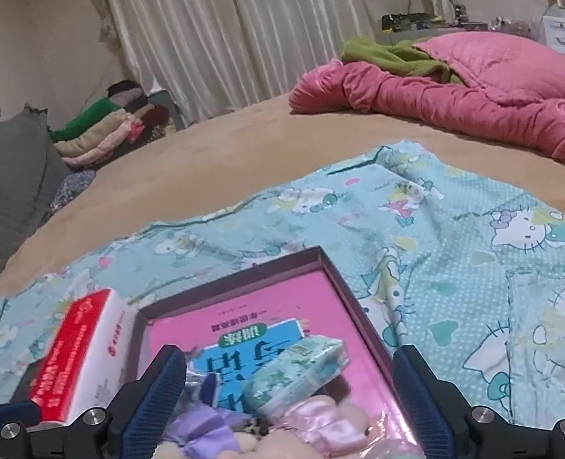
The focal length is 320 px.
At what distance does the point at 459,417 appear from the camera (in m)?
0.07

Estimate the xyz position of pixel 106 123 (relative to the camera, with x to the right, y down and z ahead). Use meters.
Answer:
(-1.048, -0.658, 1.677)

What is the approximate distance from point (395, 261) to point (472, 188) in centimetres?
19.9

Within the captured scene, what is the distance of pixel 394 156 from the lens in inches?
21.11

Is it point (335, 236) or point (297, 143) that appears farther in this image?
point (297, 143)

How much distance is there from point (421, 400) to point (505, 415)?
0.16 meters

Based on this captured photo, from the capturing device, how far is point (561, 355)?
0.17m

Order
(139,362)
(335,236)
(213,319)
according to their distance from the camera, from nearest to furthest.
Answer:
(139,362), (213,319), (335,236)

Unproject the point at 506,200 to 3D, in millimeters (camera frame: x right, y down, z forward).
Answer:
(290, -46, 350)

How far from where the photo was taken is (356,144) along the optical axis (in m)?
0.71

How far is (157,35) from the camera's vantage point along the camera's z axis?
225.3cm

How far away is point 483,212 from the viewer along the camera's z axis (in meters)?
0.35

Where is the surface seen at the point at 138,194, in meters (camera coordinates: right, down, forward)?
(-0.418, -0.109, 0.880)

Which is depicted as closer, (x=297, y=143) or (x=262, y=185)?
(x=262, y=185)

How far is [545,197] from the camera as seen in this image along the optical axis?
0.35 meters

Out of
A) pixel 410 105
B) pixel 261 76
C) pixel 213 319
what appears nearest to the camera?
pixel 213 319

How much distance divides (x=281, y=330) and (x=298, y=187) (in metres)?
0.33

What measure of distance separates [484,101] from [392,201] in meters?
0.37

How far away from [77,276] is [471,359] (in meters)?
0.62

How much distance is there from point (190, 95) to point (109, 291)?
264.0 centimetres

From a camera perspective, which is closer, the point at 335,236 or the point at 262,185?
the point at 335,236

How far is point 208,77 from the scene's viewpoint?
254.5 cm

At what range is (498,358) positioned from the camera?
19.9 centimetres
